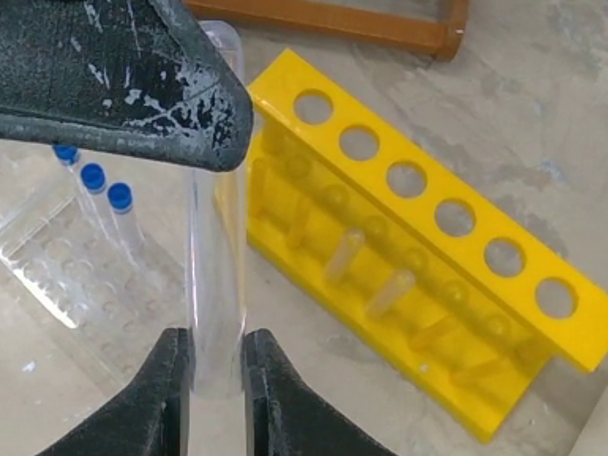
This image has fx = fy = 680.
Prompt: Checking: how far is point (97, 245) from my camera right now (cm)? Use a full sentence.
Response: In camera coordinates, point (97, 245) has a depth of 42.8 centimetres.

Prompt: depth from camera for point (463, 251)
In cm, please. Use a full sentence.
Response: The depth at point (463, 251) is 35.8 centimetres.

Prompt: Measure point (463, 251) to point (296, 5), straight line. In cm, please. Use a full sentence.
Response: A straight line from point (463, 251) to point (296, 5) would be 21.9 centimetres long.

